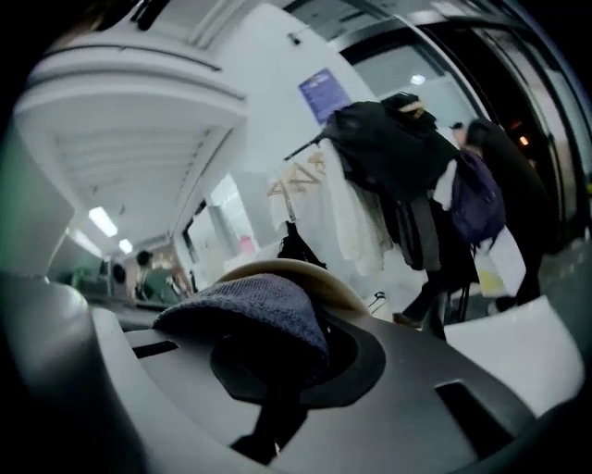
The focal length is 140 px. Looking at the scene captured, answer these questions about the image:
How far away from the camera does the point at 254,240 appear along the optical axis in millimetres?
1005

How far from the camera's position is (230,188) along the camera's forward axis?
100.1 cm

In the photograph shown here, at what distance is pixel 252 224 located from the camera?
39.75 inches

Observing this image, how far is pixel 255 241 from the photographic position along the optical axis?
1004 mm

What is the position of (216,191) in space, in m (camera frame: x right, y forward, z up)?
(-0.775, 1.119, 0.397)

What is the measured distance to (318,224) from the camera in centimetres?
110.4

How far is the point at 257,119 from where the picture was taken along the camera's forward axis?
110.5 cm

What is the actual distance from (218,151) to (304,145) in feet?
4.67

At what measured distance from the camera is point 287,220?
2.768 feet

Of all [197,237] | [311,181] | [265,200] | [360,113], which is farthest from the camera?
[197,237]

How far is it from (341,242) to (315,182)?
596 millimetres

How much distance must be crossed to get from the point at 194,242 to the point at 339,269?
5.730ft

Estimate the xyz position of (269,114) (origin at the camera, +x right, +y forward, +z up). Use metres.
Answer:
(-0.300, 1.024, 1.104)

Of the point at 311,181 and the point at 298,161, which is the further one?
the point at 311,181

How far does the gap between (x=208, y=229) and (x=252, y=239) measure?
587 millimetres

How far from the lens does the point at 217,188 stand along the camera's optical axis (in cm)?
110.1

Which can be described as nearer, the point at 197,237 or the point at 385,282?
the point at 385,282
